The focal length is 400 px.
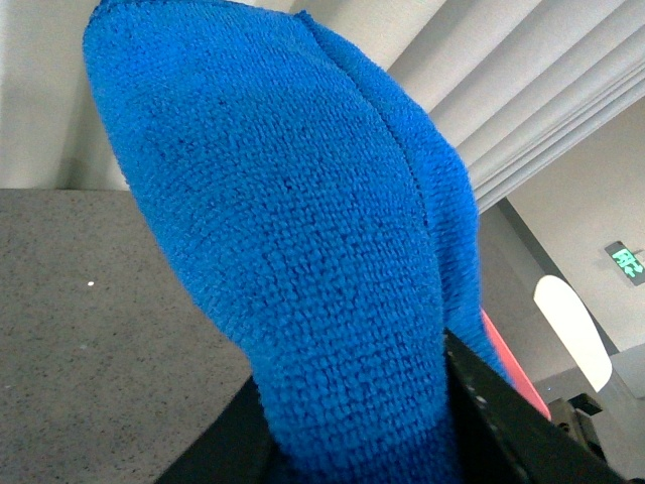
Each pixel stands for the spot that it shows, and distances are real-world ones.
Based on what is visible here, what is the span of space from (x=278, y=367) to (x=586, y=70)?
853mm

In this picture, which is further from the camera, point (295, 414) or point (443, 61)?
point (443, 61)

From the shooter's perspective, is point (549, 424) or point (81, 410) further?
point (81, 410)

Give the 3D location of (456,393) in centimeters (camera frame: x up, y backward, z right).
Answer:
(-2.8, -7.8, 2.6)

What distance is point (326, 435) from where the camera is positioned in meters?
0.063

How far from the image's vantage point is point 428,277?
0.264 feet

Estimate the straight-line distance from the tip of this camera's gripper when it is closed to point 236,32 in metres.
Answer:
0.087

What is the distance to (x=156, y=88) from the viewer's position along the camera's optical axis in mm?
93

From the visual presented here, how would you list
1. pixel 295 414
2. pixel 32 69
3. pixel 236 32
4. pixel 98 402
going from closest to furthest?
1. pixel 295 414
2. pixel 236 32
3. pixel 32 69
4. pixel 98 402

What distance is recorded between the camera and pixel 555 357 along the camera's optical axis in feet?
2.885

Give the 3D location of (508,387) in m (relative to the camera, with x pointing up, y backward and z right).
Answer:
(-0.026, -0.074, 0.034)

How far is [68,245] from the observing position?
1.333 ft

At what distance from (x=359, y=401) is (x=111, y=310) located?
1.273 feet

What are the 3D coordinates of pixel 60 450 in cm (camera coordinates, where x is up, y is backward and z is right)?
(-15.3, -30.1, -19.7)

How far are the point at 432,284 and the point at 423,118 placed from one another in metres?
0.058

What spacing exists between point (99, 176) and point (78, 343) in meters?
0.193

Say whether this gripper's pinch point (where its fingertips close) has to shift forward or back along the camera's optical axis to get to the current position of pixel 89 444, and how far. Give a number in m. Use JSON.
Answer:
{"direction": "forward", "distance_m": 0.211}

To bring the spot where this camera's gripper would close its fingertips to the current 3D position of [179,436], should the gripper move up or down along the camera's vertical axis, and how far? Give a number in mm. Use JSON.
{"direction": "down", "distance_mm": 144}

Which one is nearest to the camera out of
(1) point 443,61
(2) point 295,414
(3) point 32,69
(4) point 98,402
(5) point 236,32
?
(2) point 295,414

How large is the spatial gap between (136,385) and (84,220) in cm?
19.4

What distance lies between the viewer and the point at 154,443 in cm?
33.8

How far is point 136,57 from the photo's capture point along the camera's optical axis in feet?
0.323

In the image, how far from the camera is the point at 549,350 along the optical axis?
88.5 cm

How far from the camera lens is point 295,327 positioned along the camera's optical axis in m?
0.067

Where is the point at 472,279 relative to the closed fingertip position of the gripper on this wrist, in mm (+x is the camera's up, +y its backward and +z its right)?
(13, -9, 32)

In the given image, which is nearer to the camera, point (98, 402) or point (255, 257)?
point (255, 257)
